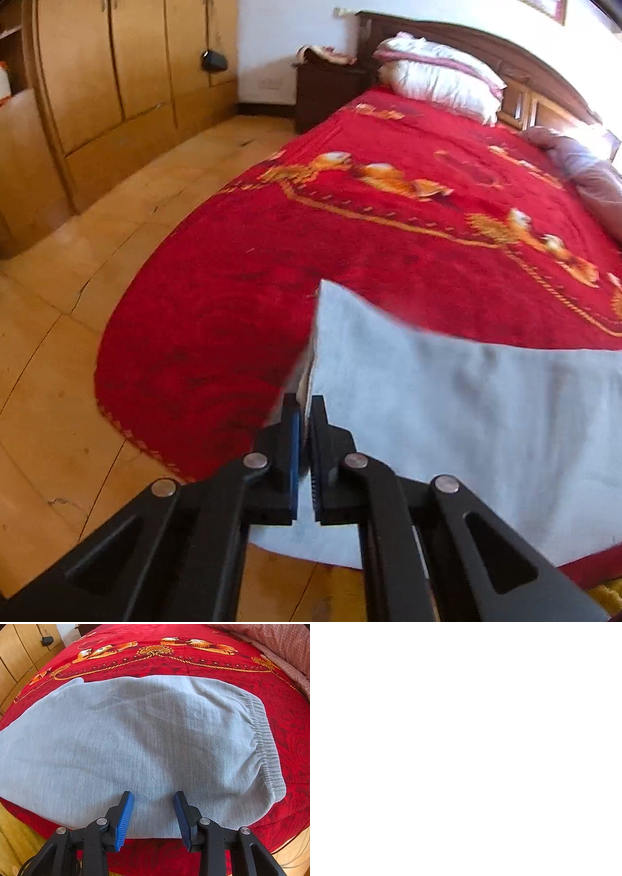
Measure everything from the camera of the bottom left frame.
Give me the range from the camera to the grey pants @ (131, 743). Answer: 13.1cm
Which is closest to the camera between the point at (237, 757) and the red bed @ (199, 664)? Answer: The point at (237, 757)
How much greater is the camera distance to the point at (231, 663) than to the point at (99, 763)? Answer: 8.6cm
If I drew a straight line from the red bed @ (199, 664) to the grey pants @ (131, 743), how long would it be? Answer: 20.0cm
